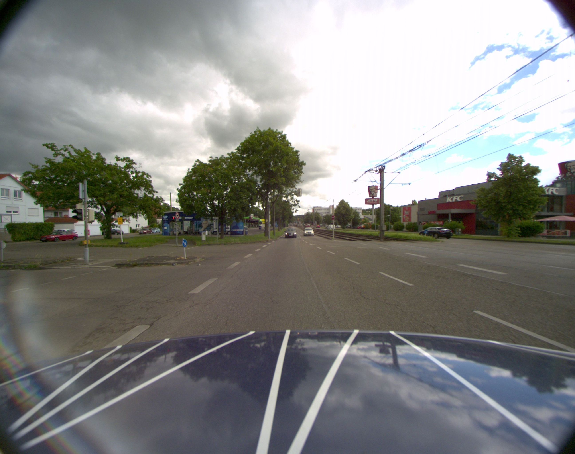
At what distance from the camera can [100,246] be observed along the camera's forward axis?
18.6 meters

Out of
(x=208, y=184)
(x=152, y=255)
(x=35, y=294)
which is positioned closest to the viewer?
(x=35, y=294)

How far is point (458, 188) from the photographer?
42.6 meters

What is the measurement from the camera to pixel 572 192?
32808mm

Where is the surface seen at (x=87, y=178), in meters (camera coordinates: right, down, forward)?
(-19.71, -4.93, 19.77)

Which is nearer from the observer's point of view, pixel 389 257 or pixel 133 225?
pixel 389 257

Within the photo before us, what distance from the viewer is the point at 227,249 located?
16.6 meters

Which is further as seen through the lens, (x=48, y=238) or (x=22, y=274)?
(x=48, y=238)

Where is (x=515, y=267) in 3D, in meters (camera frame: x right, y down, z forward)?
(8.39, 1.39, 7.47)

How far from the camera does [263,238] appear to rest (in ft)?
87.7

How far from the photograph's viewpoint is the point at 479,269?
23.2ft

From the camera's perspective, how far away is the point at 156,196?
90.3 feet

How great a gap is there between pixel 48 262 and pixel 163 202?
18685mm

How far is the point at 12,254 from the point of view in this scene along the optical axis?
49.3 feet

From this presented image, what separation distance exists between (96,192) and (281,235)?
24597mm

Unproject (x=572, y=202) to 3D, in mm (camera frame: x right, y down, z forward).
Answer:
(45688, -4291, 32508)

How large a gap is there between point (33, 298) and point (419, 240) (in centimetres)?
2440

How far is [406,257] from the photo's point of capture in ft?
32.7

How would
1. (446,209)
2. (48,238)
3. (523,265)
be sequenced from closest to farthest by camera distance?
(523,265), (48,238), (446,209)

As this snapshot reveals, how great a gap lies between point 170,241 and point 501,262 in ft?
87.4

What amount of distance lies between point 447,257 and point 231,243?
57.9 feet

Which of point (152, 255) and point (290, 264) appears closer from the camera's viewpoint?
point (290, 264)

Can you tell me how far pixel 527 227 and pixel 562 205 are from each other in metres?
19.1
